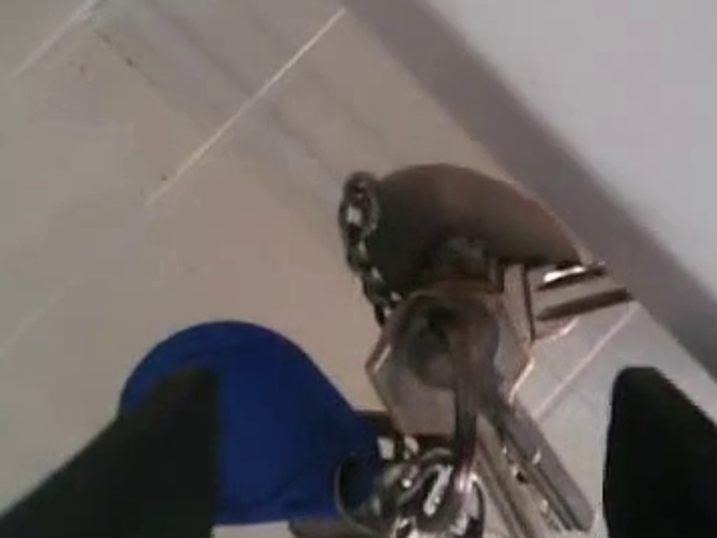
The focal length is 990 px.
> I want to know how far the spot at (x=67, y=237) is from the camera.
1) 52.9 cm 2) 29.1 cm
2)
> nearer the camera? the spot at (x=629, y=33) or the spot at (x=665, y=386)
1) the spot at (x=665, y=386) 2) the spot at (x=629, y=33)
2)
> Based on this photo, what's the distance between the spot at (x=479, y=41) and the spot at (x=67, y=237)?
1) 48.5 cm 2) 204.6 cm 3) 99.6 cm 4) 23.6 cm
4)
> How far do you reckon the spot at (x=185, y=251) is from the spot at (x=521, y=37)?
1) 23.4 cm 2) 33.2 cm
1)
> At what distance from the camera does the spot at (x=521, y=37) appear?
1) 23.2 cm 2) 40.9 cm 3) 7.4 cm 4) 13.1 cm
3)
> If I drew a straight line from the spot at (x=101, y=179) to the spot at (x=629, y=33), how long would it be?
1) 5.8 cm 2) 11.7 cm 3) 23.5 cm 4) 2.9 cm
3)
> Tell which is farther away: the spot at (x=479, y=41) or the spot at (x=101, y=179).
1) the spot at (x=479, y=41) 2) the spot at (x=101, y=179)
2)
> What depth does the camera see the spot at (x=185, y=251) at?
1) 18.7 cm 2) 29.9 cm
2)
